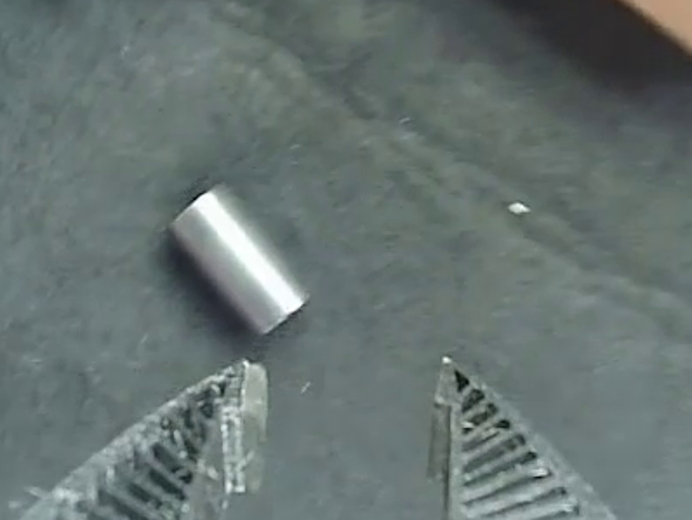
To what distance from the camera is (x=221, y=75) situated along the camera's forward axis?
198 mm

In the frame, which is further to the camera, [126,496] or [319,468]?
[319,468]

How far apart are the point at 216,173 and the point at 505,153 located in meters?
0.074

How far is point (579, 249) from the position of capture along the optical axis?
204 mm

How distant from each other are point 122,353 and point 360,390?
62mm

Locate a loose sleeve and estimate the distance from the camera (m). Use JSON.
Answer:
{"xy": [239, 261], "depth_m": 0.190}

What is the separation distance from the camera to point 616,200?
0.670 feet

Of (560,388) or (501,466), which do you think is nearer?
(501,466)

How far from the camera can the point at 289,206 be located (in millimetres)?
200

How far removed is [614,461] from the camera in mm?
206

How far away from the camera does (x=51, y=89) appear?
196mm

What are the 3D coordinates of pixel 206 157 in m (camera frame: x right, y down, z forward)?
(-0.036, -0.026, 0.199)

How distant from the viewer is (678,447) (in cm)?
20.7

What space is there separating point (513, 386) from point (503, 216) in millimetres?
44

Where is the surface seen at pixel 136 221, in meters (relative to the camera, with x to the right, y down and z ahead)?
(-0.053, -0.010, 0.198)

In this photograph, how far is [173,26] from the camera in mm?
198

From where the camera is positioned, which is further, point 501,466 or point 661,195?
point 661,195

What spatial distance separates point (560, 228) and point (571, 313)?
0.022m
